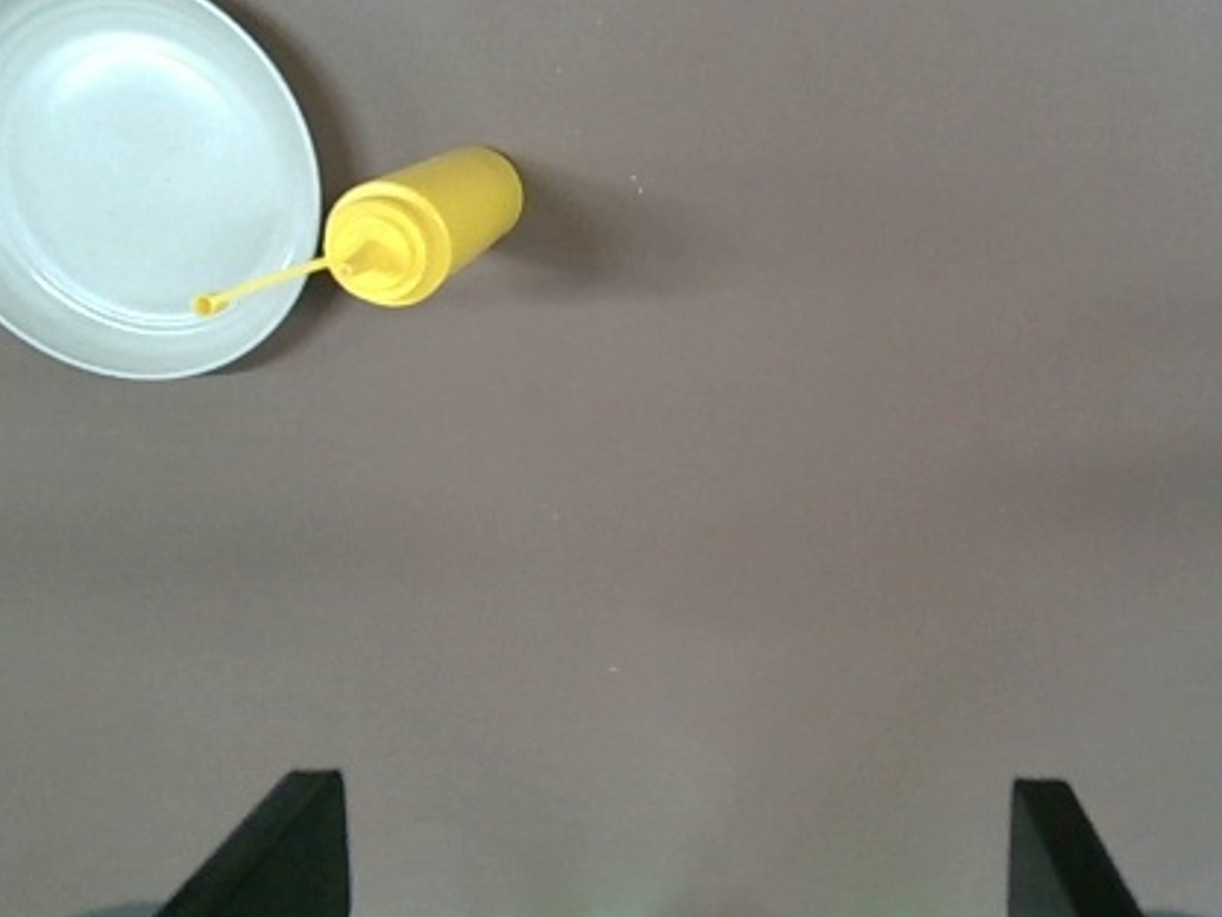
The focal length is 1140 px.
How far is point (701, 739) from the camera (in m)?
0.649
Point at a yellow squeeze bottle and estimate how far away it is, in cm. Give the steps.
Location: (408, 227)
Opposite edges: (333, 208), (402, 306)
Apparent size = sqrt((402 - 333)^2 + (306 - 208)^2) = 120 px
Real size: about 4.3 cm
Depth = focal length * real size / apparent size = 1140 * 4.3 / 120 = 40.9 cm
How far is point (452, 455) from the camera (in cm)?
60.0
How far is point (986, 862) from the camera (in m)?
0.669
